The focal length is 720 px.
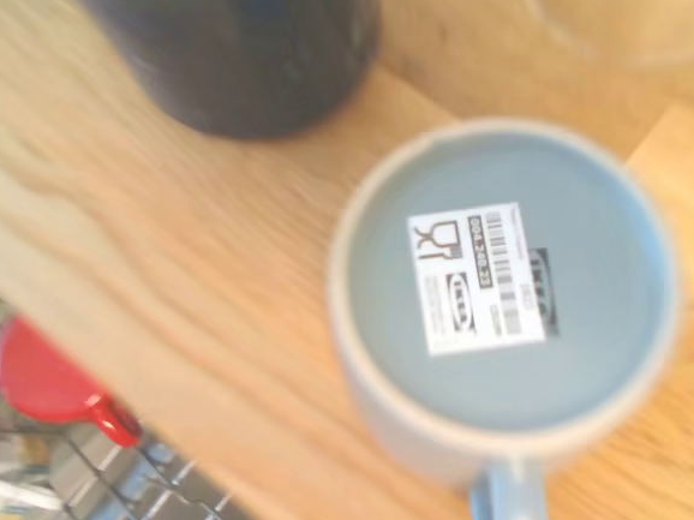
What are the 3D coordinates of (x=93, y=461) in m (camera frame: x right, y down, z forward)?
(-0.190, 0.152, 0.548)

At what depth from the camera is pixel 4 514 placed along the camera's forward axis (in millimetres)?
509

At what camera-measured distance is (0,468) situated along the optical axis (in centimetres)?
50.7

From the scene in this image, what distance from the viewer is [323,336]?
26.9 cm

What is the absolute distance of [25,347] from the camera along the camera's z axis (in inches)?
20.07

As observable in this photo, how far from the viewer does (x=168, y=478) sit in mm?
543

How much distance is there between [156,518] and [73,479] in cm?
6.9

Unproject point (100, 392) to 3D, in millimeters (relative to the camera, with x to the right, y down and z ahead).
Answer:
(-170, 91, 503)

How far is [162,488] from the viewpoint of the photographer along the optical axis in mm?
541

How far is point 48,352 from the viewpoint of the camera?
50.9cm

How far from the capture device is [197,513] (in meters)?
0.537

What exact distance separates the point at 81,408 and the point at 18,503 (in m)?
0.082

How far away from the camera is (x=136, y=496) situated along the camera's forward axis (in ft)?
1.770

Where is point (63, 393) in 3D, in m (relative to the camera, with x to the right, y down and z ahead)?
(-0.194, 0.091, 0.500)
